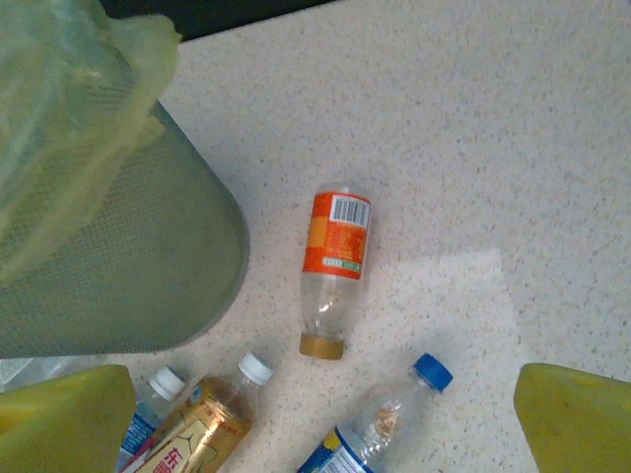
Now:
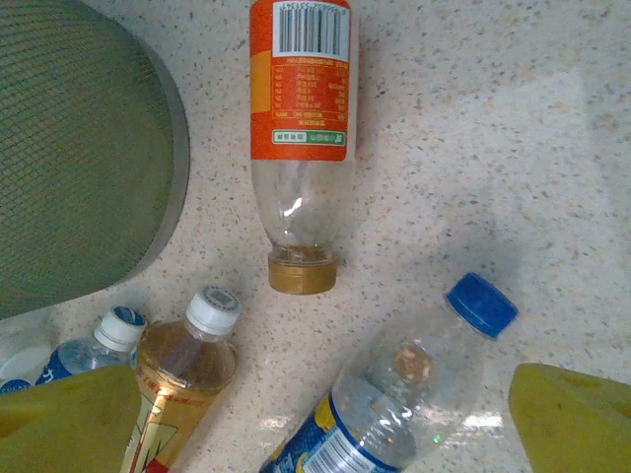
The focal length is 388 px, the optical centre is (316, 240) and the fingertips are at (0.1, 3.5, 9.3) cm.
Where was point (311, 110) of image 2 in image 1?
[345, 250]
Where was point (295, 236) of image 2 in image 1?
[319, 323]
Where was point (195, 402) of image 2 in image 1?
[235, 432]
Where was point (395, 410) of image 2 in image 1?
[378, 439]
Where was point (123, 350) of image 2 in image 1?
[168, 398]
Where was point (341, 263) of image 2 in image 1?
[344, 347]
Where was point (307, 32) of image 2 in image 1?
[349, 211]
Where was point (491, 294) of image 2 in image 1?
[440, 365]
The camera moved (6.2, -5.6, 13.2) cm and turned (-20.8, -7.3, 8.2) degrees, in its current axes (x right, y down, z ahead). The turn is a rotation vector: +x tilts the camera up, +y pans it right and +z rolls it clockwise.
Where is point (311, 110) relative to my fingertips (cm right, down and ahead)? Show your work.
Match in image 1: (345, 250)
Lens distortion: small
Corrected for the turn = (345, 250) rotated by (20.8, 7.3, -8.2) degrees = (390, 95)
Disparity in x = 390 - 311 = 79 px
Pixels from centre = 390 - 316 = 74 px
Depth = (focal length * move right - pixels from centre * move ahead) / disparity = (388 * 6.2 - 74 * 13.2) / 79 = (2405.6 - 976.8) / 79 = 1428.8 / 79 = 18.1 cm
Right of the camera = (x - centre x) * depth / focal length = (311 - 316) * 18.1 / 388 = -0.2 cm
Down from the camera = (y - centre y) * depth / focal length = (110 - 240) * 18.1 / 388 = -6.1 cm
Offset = (right, down, depth) - fingertips = (-0.2, -6.1, 18.1) - (0.1, 3.5, 9.3) = (-0.3, -9.6, 8.8) cm
Between the fingers? no
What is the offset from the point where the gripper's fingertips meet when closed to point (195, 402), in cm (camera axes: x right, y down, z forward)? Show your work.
Match in image 1: (235, 432)
Lens distortion: small
Corrected for the turn = (235, 432) rotated by (20.8, 7.3, -8.2) degrees = (307, 281)
Disparity in y = 281 - 402 = -121 px
Pixels from centre = 281 - 240 = 41 px
Depth = (focal length * move down - pixels from centre * move ahead) / disparity = (388 * (-5.6) - 41 * 13.2) / (-121) = (-2172.8 - 541.2) / (-121) = -2714 / (-121) = 22.4 cm
Right of the camera ~ -7.1 cm
Down from the camera ~ 9.5 cm
Offset = (right, down, depth) - fingertips = (-7.1, 9.5, 22.4) - (0.1, 3.5, 9.3) = (-7.2, 6.0, 13.1) cm
Between the fingers? no
